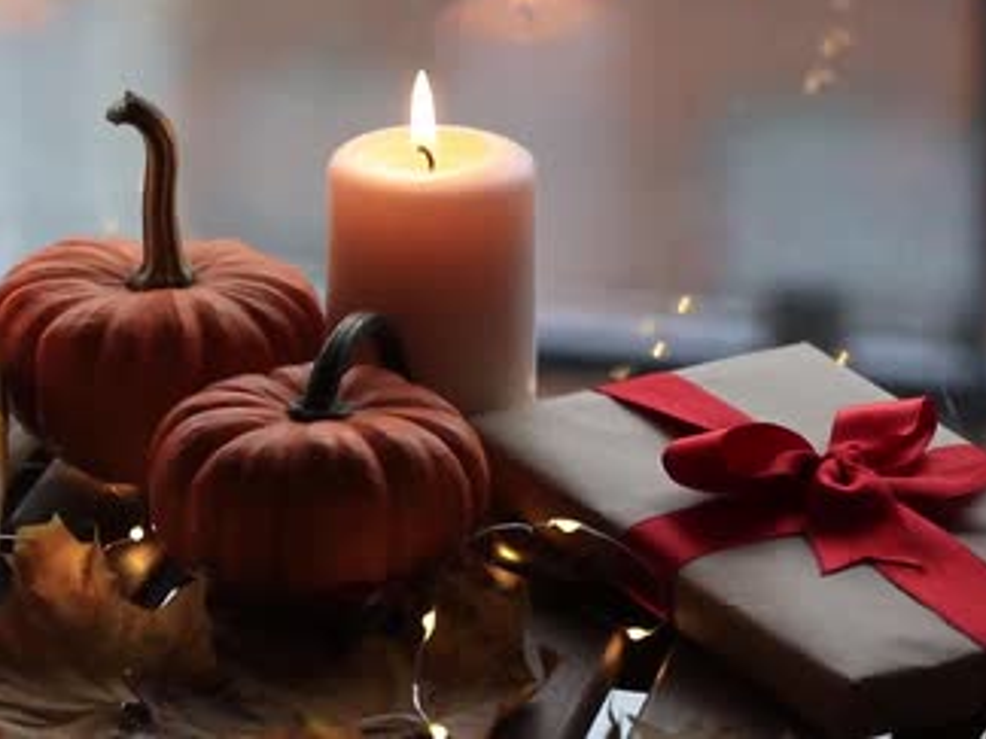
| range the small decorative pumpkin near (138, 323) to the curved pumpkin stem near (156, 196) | 0.05 m |
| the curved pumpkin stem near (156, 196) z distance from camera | 1.57 m |
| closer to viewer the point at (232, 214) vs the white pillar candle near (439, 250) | the white pillar candle near (439, 250) |
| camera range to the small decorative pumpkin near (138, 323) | 1.55 m |
